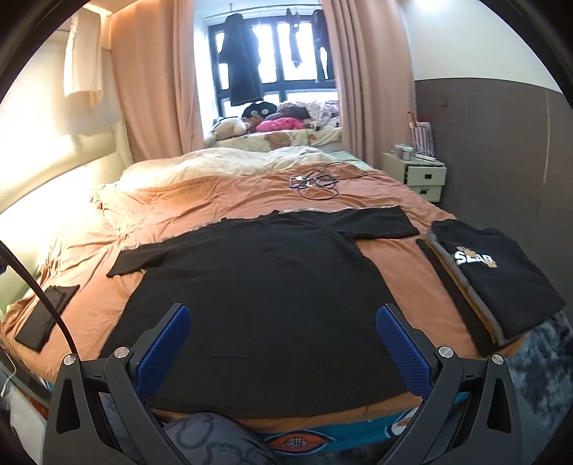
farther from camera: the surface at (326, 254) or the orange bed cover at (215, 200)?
the orange bed cover at (215, 200)
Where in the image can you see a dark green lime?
not visible
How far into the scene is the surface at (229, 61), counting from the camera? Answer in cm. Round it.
152 centimeters
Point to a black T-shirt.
(258, 286)
